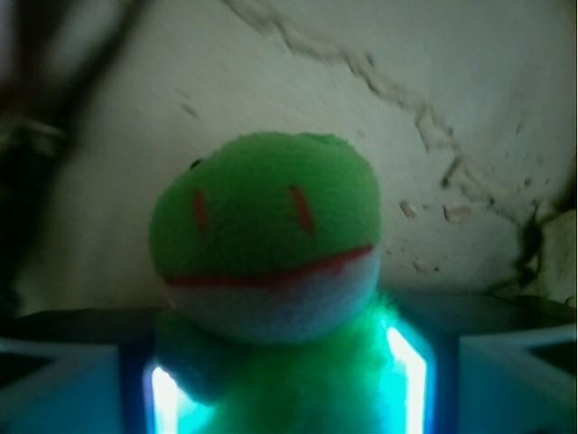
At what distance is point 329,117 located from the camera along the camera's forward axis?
0.07 meters

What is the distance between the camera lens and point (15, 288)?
7.6cm

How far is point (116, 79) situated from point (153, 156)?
2.0 cm

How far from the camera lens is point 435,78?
6.1 centimetres

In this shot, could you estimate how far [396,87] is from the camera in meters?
0.06

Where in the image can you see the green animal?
[271, 271]

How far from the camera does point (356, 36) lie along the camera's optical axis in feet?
0.20

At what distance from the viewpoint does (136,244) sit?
0.07m

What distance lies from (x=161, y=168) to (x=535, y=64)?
0.09 metres

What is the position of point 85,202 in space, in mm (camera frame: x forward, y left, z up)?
(72, 47, 5)

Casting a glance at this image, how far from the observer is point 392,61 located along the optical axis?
62 mm

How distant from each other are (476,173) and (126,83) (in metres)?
0.08

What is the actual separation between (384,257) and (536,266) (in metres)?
0.04

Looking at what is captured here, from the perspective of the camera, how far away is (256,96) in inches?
2.56

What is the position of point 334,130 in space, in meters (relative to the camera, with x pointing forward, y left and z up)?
(0.065, -0.013, 0.020)
